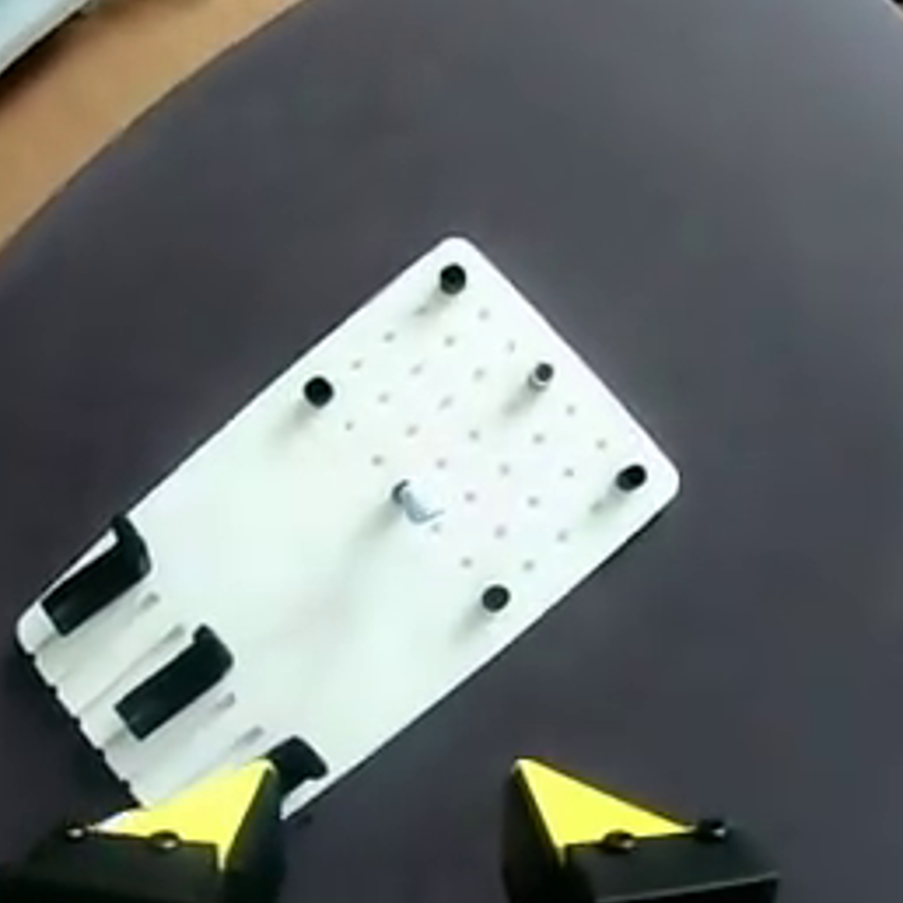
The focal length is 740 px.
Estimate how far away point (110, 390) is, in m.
0.350
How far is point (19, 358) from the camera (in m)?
0.355
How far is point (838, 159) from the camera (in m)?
0.335
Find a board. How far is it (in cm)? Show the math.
Location: (530, 407)
Endpoints: (226, 425), (453, 687)
Apparent size = sqrt((453 - 226)^2 + (687 - 425)^2) = 347 px
Physical size: about 15.9 cm
Depth = focal length * physical size / apparent size = 740 * 15.9 / 347 = 33.9 cm
